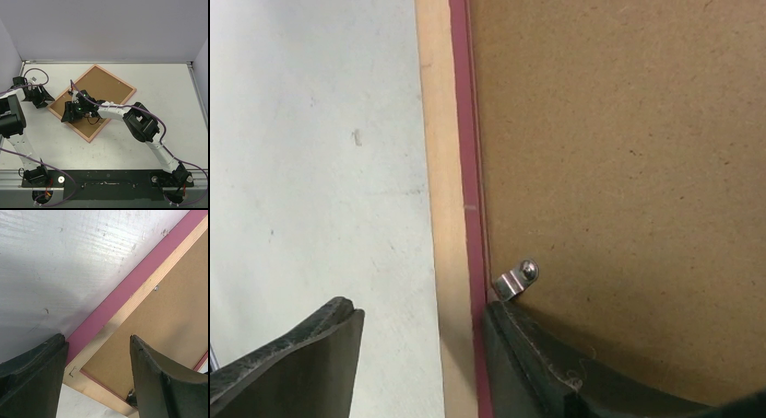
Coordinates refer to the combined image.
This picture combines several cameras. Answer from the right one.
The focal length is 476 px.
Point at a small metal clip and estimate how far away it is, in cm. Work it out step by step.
Position in the image: (514, 278)
Edges: (496, 294), (538, 266)
Apparent size = √((538 − 496)² + (294 − 266)²) = 50 px
Physical size ≈ 1.6 cm
Distance = focal length × physical size ÷ apparent size = 476 × 1.6 ÷ 50 = 15.2 cm
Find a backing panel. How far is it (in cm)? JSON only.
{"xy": [680, 153], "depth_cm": 10.9}
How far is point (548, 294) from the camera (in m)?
0.137
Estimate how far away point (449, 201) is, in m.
0.150
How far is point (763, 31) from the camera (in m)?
0.097
